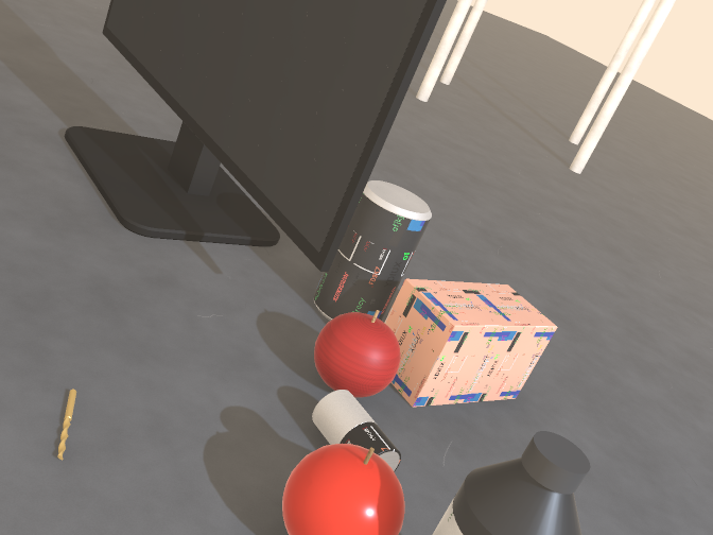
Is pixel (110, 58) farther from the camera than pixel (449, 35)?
no

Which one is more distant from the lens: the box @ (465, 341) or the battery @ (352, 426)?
the box

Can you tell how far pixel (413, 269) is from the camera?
89.7 centimetres

